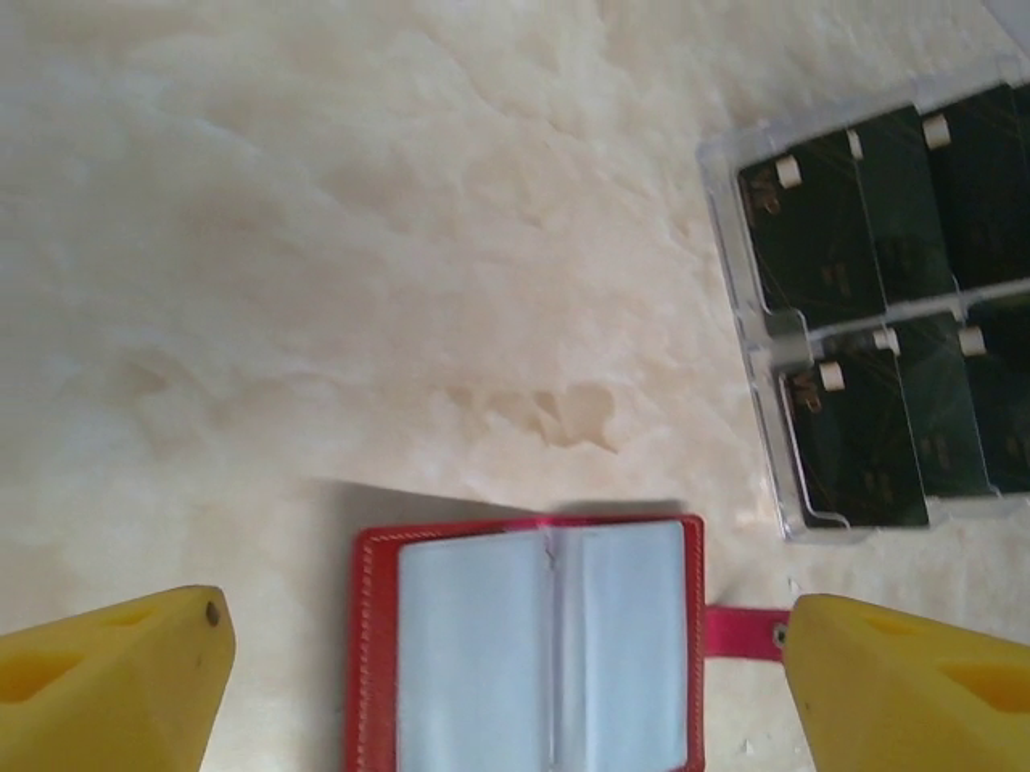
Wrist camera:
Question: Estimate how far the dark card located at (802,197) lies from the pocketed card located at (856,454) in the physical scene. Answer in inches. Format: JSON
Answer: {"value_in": 4.8}

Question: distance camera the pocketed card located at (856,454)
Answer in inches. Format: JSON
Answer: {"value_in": 11.6}

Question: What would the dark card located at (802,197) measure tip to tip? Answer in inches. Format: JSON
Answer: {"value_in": 3.3}

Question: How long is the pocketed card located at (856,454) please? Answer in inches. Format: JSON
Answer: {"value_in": 3.2}

